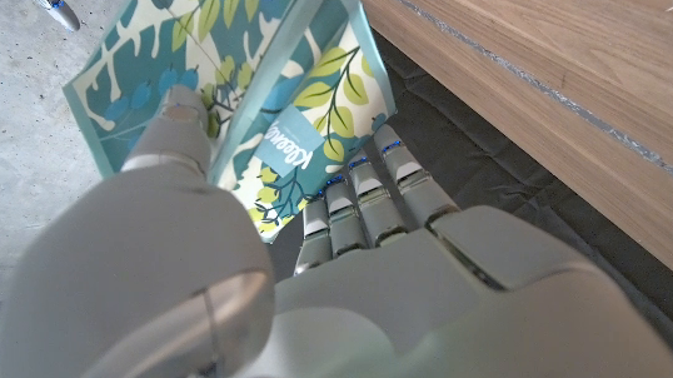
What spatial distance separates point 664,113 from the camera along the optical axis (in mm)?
222

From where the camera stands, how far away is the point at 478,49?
404mm

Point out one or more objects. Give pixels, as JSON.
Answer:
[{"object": "patterned box", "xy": [249, 89]}]

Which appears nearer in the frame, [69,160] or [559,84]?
[559,84]

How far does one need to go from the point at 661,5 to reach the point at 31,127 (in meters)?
1.19

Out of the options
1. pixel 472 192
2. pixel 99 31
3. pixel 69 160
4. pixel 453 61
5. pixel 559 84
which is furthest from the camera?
pixel 69 160

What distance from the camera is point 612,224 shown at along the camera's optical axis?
47.0 cm

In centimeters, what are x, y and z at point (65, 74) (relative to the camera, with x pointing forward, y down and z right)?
(73.0, -27.0, -69.3)

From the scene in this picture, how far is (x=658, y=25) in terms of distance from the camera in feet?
0.58

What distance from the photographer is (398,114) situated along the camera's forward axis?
29.33 inches

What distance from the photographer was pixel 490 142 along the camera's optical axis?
0.60 meters

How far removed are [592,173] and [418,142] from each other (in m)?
0.35

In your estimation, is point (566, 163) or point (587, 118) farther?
point (566, 163)

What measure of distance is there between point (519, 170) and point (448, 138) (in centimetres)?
16.3

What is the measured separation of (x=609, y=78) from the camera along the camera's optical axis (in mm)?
242

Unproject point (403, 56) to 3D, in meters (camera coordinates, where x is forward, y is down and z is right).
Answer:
(0.778, -0.342, 0.190)

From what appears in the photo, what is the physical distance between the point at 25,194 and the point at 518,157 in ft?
4.50

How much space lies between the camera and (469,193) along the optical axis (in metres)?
0.60
